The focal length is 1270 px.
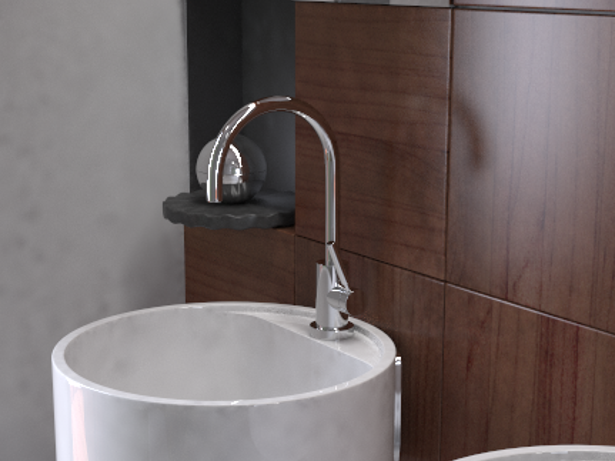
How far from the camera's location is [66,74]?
1.85m

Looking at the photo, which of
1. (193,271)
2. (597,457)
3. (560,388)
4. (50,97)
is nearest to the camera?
(597,457)

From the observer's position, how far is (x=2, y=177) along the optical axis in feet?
5.98

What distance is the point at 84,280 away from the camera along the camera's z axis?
1.93 m

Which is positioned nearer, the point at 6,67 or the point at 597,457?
the point at 597,457

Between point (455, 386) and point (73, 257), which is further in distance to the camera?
point (73, 257)

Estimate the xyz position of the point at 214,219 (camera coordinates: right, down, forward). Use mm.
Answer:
(-130, -16, 1769)

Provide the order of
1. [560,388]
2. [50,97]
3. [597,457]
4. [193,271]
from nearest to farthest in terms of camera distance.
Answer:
[597,457]
[560,388]
[50,97]
[193,271]

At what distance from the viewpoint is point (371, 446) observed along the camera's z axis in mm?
1437

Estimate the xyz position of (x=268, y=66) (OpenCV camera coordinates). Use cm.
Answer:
(-6, -25, 197)

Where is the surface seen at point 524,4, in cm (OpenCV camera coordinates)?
(23, -24, 134)

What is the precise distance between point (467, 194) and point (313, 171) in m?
0.31

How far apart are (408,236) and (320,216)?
185 millimetres

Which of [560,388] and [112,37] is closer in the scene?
[560,388]

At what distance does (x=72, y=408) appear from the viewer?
1.42m

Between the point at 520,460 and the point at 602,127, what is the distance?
1.12 ft

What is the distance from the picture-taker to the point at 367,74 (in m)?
1.57

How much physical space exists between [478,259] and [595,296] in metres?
0.18

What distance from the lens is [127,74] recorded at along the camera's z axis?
1911mm

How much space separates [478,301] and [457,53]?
0.93 ft

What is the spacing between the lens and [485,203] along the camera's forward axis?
4.67 ft

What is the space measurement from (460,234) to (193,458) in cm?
40

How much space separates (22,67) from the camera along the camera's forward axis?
1813mm
